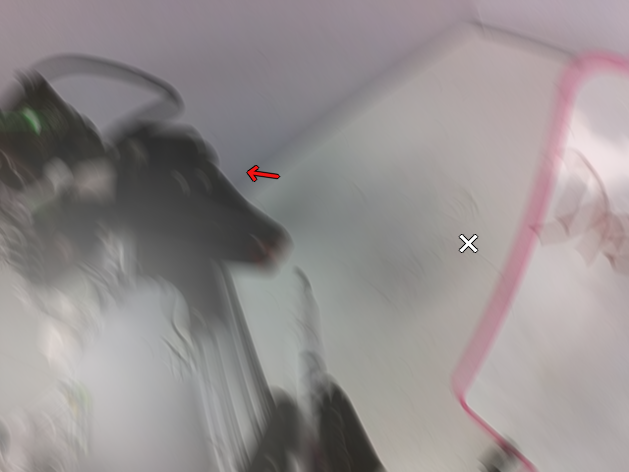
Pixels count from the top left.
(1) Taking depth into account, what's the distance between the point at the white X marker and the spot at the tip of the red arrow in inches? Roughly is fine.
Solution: 18
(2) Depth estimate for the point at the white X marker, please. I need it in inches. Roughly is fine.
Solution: 14
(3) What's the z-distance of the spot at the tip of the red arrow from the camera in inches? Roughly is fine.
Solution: 26
